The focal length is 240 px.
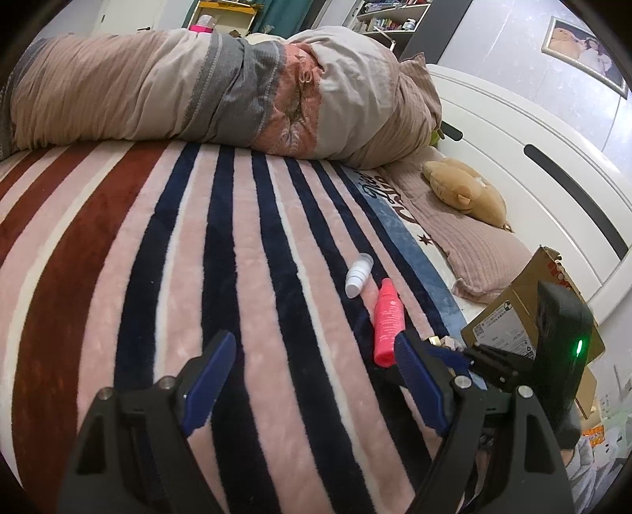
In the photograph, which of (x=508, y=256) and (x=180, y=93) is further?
(x=508, y=256)

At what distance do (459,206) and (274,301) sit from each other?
0.47 m

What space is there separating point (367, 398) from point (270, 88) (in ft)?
1.61

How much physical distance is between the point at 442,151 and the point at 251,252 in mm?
1020

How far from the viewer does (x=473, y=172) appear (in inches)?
23.31

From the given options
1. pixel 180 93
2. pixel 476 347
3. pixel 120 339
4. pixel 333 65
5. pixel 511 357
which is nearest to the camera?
pixel 120 339

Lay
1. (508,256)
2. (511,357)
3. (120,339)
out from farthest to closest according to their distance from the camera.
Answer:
(508,256)
(511,357)
(120,339)

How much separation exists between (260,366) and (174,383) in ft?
0.35

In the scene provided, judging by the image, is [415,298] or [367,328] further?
[415,298]

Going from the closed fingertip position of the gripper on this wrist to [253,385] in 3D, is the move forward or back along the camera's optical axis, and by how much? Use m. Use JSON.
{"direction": "forward", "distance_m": 0.028}

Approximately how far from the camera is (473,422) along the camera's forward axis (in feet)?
0.17

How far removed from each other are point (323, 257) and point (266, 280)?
0.289 feet

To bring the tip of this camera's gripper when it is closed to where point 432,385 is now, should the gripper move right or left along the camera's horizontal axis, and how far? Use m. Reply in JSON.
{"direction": "right", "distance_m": 0.043}

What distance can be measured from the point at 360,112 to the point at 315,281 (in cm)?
36.8

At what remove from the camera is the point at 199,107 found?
0.32 metres

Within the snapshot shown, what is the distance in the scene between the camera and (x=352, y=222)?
39.4 centimetres

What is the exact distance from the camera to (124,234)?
0.19 m

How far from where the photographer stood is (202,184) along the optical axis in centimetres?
31.2

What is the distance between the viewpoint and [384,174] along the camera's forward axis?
0.64 m

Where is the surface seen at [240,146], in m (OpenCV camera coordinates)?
(-0.154, -0.249, 0.439)

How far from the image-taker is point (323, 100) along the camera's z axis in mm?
384

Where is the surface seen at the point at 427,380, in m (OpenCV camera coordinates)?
(0.042, 0.042, 0.076)

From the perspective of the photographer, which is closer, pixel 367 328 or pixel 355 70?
pixel 367 328

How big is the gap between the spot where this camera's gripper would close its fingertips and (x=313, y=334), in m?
0.09

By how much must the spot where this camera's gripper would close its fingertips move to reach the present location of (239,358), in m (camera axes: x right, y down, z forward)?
(-0.057, 0.035, 0.039)

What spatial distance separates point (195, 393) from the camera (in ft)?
0.23

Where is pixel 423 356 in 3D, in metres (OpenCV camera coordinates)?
(0.045, 0.037, 0.090)
